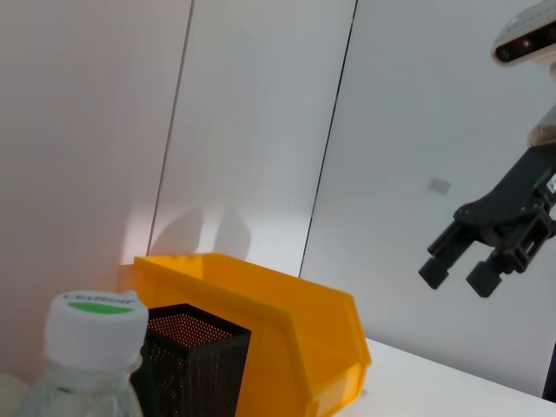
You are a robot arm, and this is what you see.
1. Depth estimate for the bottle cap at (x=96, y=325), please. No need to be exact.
Around 16 centimetres.
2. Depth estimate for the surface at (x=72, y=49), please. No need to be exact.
Around 44 centimetres.
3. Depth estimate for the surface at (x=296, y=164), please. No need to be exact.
Around 83 centimetres.
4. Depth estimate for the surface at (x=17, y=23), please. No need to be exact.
Around 39 centimetres.
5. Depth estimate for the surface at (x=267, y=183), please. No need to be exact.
Around 76 centimetres.
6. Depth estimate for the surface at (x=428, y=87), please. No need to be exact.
Around 84 centimetres.
